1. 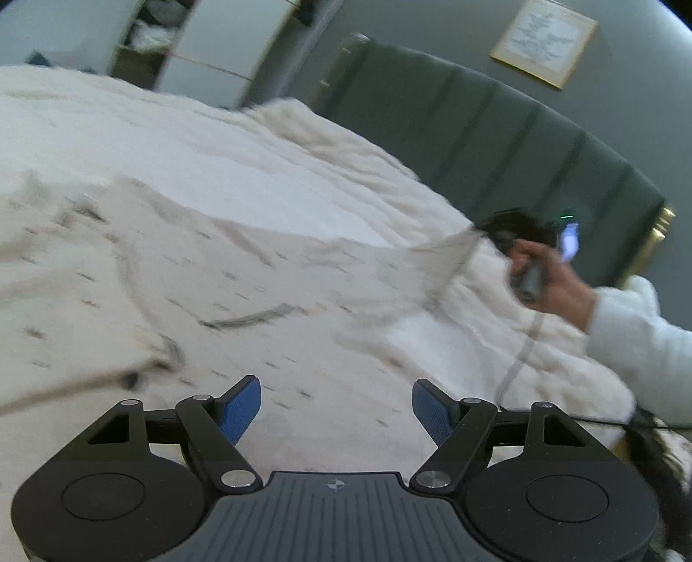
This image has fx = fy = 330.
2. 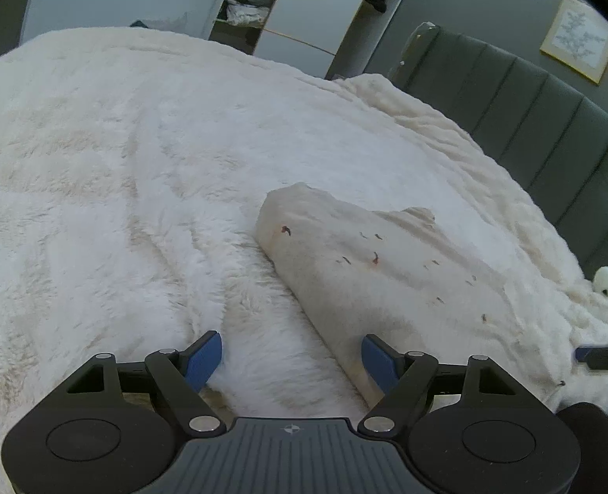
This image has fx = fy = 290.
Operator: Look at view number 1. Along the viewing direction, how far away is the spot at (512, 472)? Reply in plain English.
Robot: 56 millimeters from the camera.
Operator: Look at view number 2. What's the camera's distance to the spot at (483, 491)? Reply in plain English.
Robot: The spot at (483, 491) sits about 33 millimeters away.
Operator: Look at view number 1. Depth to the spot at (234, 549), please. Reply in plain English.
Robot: 39 millimeters.
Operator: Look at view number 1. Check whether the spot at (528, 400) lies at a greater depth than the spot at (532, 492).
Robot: Yep.
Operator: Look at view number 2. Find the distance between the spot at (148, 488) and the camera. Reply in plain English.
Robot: The depth is 34 millimeters.
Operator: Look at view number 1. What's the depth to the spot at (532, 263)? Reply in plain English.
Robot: I'd say 343 millimeters.
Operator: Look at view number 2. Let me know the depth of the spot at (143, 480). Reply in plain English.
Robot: It's 36 millimeters away.
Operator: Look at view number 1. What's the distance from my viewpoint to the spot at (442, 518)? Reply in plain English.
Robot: Maybe 46 millimeters.
